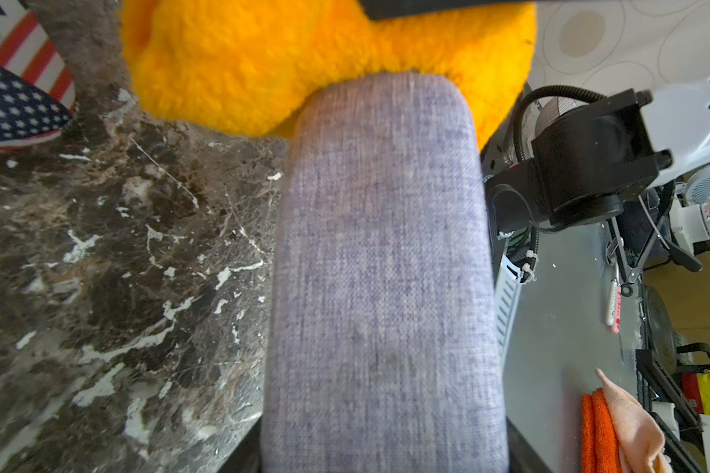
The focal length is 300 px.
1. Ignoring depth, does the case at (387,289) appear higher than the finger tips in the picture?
Yes.
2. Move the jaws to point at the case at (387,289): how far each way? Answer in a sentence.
Go 0.1 cm right and 4.8 cm up.
